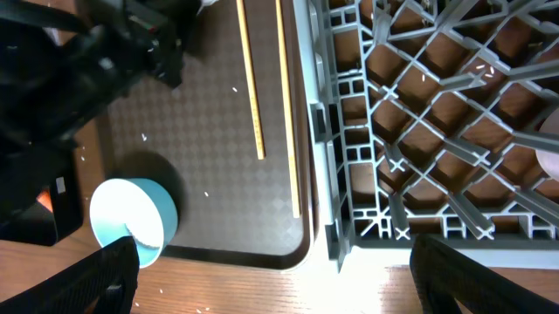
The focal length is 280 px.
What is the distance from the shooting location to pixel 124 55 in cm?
24.7

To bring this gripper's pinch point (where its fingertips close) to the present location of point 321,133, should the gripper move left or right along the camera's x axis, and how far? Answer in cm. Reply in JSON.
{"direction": "right", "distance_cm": 3.6}

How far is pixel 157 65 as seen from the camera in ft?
0.864

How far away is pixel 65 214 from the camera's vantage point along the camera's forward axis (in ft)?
1.398

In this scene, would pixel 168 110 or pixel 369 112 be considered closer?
pixel 369 112

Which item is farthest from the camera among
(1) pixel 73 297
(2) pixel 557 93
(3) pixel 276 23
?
(3) pixel 276 23

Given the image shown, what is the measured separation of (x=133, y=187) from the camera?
36.3 centimetres

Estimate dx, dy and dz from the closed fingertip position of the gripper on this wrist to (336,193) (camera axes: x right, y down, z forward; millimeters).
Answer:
(52, -2, 152)

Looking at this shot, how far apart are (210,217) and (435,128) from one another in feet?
0.921

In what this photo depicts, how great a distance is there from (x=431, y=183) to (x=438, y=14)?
0.153 meters

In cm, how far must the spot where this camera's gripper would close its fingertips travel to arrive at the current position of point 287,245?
26.0

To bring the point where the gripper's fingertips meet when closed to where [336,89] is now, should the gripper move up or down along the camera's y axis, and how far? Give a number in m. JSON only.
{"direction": "up", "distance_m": 0.101}

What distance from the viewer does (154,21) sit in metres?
0.242

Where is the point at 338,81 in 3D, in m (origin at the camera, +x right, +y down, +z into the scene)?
(0.061, -0.074, 0.281)

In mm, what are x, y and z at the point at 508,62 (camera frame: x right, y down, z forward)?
(206, -83, 250)

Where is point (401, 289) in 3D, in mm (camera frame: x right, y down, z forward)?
(138, 148, 312)

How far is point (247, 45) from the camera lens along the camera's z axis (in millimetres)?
315

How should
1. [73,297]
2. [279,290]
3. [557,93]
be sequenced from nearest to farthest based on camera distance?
[73,297], [557,93], [279,290]

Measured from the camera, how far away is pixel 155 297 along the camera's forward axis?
0.429m

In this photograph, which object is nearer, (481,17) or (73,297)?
(73,297)

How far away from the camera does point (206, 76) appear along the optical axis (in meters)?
0.339

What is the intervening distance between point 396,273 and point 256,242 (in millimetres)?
166

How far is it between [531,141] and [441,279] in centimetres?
20.9

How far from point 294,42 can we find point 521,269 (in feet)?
1.047

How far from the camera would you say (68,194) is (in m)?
0.431

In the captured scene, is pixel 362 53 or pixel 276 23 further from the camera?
pixel 276 23

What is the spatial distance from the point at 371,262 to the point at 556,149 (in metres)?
0.176
